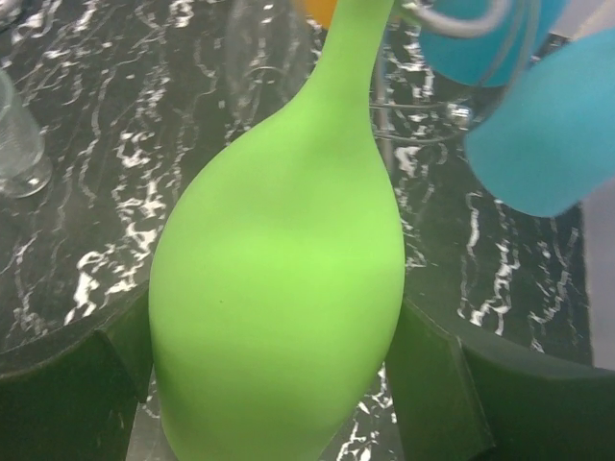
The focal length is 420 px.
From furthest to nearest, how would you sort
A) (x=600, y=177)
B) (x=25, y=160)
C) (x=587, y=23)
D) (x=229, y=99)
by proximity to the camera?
(x=587, y=23) → (x=229, y=99) → (x=25, y=160) → (x=600, y=177)

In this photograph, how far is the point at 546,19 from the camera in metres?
0.289

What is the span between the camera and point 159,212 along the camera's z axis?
400 millimetres

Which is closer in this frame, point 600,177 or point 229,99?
point 600,177

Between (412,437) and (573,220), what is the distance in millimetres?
519

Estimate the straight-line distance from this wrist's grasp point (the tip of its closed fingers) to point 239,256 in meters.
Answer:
0.064

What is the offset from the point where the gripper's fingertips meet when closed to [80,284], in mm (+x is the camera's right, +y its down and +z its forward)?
(-185, 30, 210)

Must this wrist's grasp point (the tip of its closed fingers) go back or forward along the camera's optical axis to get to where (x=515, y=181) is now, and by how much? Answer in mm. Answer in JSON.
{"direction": "forward", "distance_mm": 119}

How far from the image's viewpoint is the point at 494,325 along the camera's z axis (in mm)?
454

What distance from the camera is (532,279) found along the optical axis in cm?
48.7

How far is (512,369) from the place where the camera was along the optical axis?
2.69 inches

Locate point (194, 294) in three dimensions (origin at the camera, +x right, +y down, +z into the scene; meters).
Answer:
(-0.025, 0.014, 0.091)

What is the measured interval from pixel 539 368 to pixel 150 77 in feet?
1.550

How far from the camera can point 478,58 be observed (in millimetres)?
294

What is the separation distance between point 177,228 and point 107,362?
1.38 inches

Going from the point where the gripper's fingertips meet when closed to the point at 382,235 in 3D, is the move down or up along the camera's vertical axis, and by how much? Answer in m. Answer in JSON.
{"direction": "up", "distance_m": 0.018}

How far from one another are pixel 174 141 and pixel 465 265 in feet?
1.121

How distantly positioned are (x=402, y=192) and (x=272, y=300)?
414 millimetres

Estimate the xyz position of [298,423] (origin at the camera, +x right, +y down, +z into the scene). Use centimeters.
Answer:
(-0.2, 4.7, 10.0)

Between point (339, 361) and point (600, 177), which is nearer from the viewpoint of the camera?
point (339, 361)

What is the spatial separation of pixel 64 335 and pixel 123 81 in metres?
0.420

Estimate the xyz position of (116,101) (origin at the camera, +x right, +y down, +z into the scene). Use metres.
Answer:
(-0.202, -0.137, 0.427)

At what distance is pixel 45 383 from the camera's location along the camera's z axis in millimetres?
67

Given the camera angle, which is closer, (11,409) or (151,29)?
(11,409)

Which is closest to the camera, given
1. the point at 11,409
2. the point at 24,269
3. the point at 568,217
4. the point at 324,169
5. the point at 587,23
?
the point at 11,409

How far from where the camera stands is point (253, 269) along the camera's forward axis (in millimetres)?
86

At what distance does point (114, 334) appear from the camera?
0.316 feet
